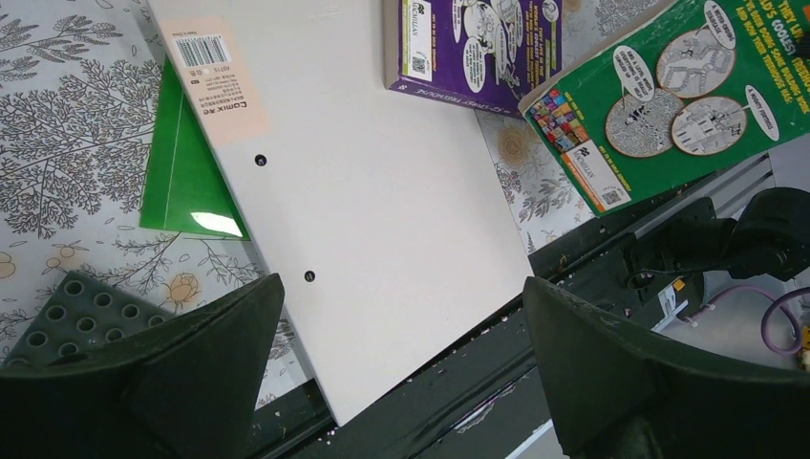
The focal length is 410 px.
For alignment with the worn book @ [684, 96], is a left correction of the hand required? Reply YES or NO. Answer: NO.
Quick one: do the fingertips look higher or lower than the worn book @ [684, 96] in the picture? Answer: In the picture, the fingertips appear lower than the worn book @ [684, 96].
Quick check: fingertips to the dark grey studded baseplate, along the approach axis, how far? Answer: 0.037 m in the pointing direction.
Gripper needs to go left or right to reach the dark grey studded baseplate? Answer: Left.
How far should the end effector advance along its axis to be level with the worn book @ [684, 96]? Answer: The worn book @ [684, 96]: 0.183 m.
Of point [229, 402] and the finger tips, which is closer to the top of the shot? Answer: The finger tips are nearer the top of the shot than point [229, 402].
